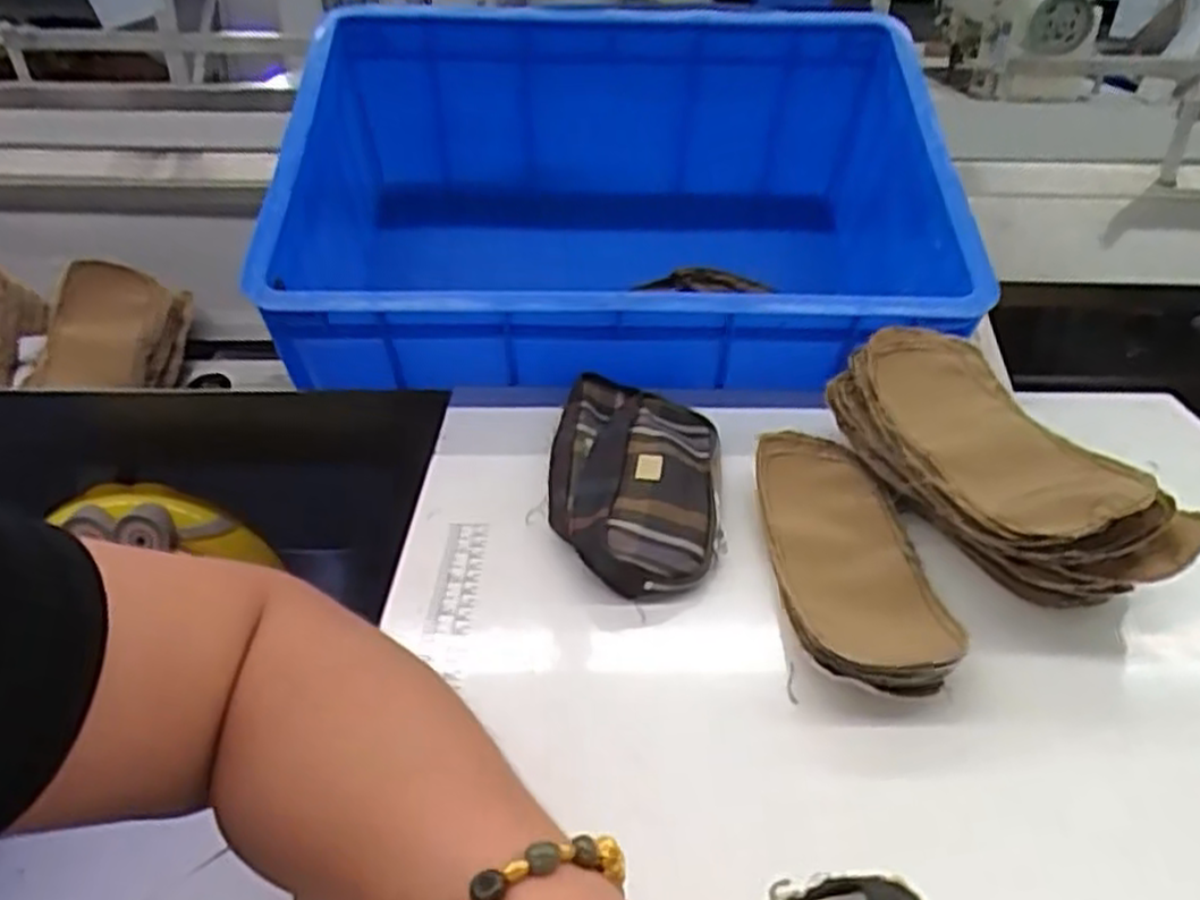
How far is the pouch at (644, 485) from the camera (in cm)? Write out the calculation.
Edges: (630, 387), (630, 599)
Real size ≈ 13.3 cm
Size in pixels = 599 − 387 = 212 px
Focal length ≈ 870 px
Distance from the camera = focal length × real size ÷ size in pixels = 870 × 13.3 ÷ 212 = 54.6 cm
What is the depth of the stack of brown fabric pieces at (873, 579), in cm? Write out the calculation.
Edges: (766, 433), (914, 696)
Real size ≈ 16.5 cm
Size in pixels = √((914 − 766)² + (696 − 433)²) = 302 px
Distance from the camera = focal length × real size ÷ size in pixels = 870 × 16.5 ÷ 302 = 47.5 cm
